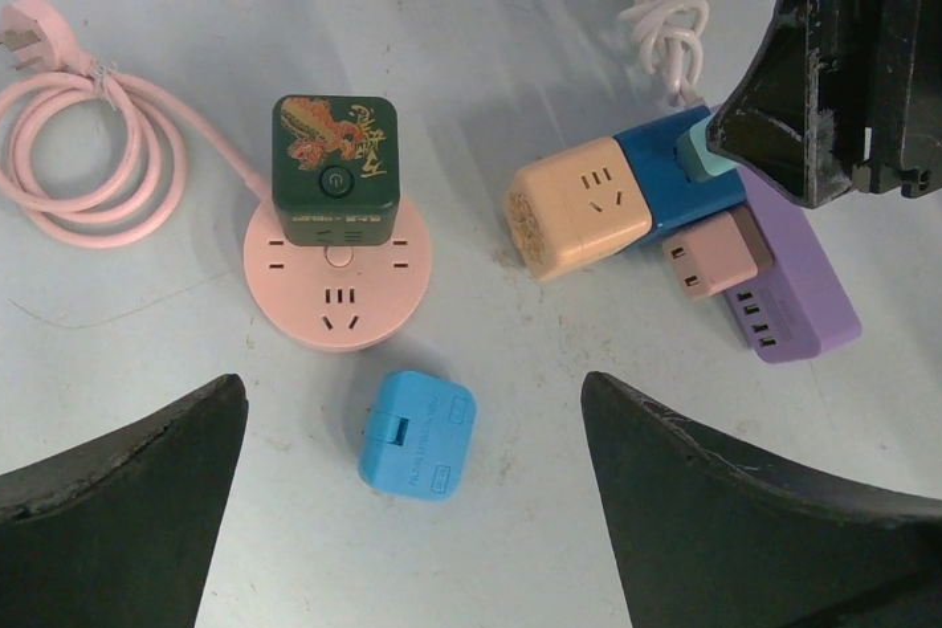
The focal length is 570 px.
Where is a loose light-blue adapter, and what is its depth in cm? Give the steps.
Location: (416, 435)
Edge pixels: (405, 496), (431, 375)
Size in pixels = √((431 − 405)² + (496 − 375)²) = 124 px
Physical size ≈ 6.4 cm
Distance from the camera = focal length × physical size ÷ size in pixels = 570 × 6.4 ÷ 124 = 29.4 cm
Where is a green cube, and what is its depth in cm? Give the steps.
Location: (335, 164)
Edge pixels: (272, 170), (398, 170)
Size in pixels = 398 − 272 = 126 px
Physical size ≈ 5.5 cm
Distance from the camera = focal length × physical size ÷ size in pixels = 570 × 5.5 ÷ 126 = 24.9 cm
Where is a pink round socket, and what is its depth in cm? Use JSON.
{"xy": [309, 312], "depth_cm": 30.0}
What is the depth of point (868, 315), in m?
0.38
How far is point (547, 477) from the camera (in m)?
0.33
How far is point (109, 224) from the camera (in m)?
0.32
